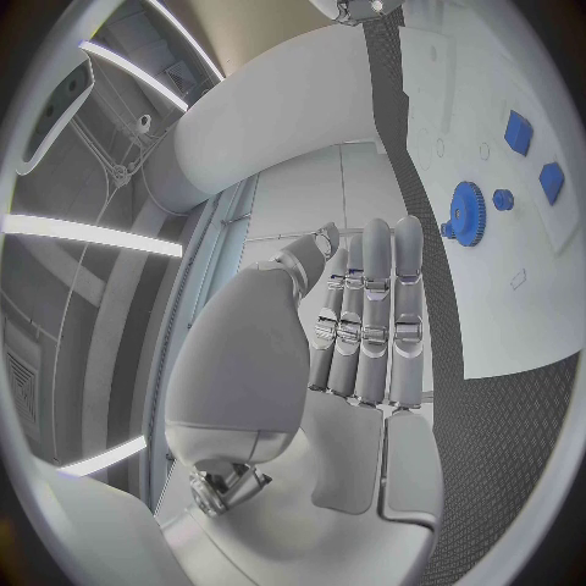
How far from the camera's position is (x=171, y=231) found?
150.7cm

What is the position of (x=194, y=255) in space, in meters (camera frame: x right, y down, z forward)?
(-1.016, -0.319, 1.483)

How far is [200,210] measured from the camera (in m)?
1.46

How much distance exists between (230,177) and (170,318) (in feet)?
3.97

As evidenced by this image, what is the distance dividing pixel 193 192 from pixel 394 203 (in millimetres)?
1776

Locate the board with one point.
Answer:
(513, 281)

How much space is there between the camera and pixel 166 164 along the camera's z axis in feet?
3.58

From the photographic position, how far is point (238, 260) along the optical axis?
1.44 m

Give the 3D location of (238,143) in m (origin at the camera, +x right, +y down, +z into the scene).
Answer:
(-0.411, -0.879, 0.976)

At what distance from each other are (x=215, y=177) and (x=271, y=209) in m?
0.56

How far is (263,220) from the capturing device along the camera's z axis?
1.39 m

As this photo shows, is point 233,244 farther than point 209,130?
Yes

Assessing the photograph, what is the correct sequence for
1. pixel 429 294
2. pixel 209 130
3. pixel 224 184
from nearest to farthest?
pixel 429 294 → pixel 209 130 → pixel 224 184

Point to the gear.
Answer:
[466, 208]

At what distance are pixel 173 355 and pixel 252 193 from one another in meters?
1.56

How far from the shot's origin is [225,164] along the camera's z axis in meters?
1.11

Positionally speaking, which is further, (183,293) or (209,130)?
(183,293)

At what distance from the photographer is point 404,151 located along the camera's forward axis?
10.67 inches

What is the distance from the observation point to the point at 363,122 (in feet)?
2.59
